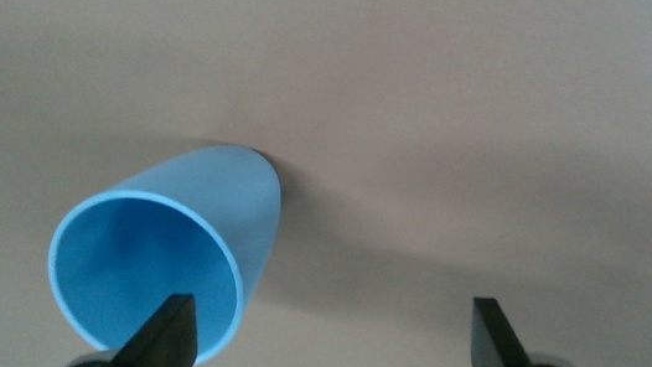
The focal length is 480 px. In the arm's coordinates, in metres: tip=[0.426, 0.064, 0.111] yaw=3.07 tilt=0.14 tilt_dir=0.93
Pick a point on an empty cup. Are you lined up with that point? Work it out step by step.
Empty cup: pixel (170, 263)
Going straight down, the gripper lands at: (364, 190)
Gap right in the picture ≈ -0.095 m
Gap up in the picture ≈ -0.023 m
Picture right, in the arm's axes = (cos(yaw), sin(yaw)) = (cos(3.07), sin(3.07)) = (-0.997, 0.072)
Picture up, in the arm's axes = (-sin(yaw), cos(yaw)) = (-0.072, -0.997)
Move = gap right · picture right + gap up · picture up = -0.095 · (-0.997, 0.072) + (-0.023) · (-0.072, -0.997) = (0.096, 0.016) m
Goal = tip + move = (0.426, 0.064) + (0.096, 0.016) = (0.522, 0.080) m
Length of the move = √(0.096² + 0.016²) = 0.097 m
Lined up (within 0.02 m)? 0.097 ≥ 0.02, so no
